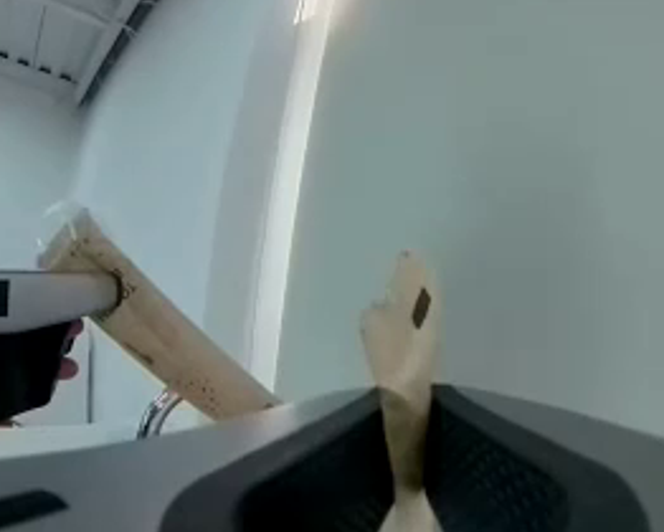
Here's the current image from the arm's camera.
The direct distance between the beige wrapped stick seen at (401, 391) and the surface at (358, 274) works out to 58.9cm.
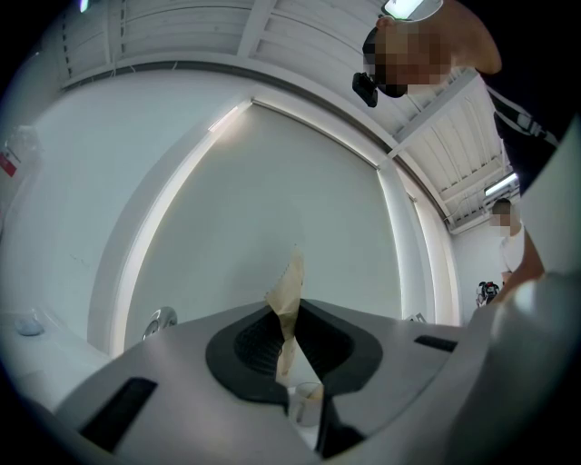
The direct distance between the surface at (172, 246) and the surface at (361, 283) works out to 91.6cm.
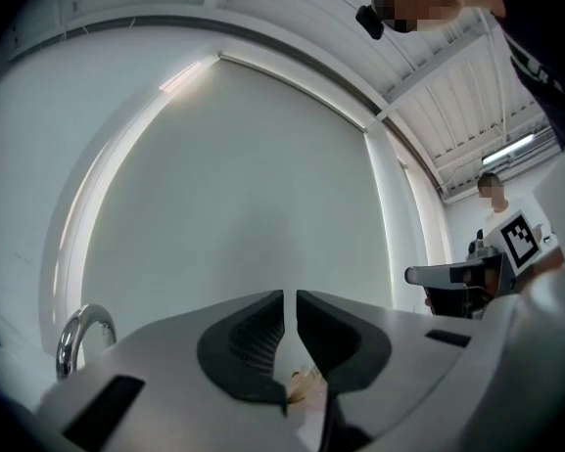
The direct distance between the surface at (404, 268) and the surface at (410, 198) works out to 64.7cm.
